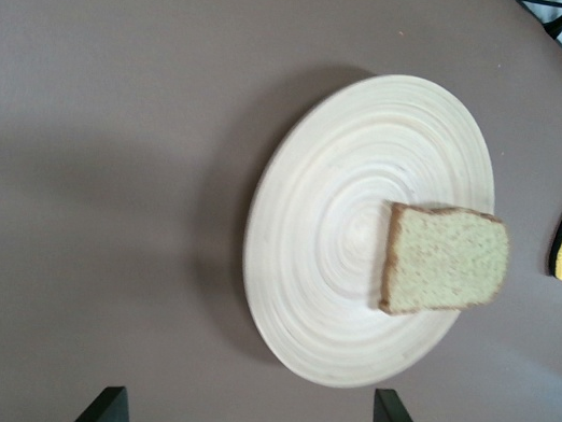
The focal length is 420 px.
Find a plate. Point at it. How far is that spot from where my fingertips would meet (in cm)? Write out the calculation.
Where the fingertips would meet: pixel (250, 413), depth ~ 16.4 cm
Plate: pixel (338, 240), depth ~ 41.2 cm
Forward = object depth - fingertip depth = 41.2 - 16.4 = 24.8 cm
Right of the fingertips ~ 7.1 cm
Down from the fingertips ~ -7.7 cm
Total distance = sqrt(forward**2 + right**2 + down**2) = sqrt(24.8**2 + 7.1**2 + (-7.7)**2) = 26.9 cm
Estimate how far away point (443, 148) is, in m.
0.425
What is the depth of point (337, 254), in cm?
41.6
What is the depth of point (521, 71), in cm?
49.7
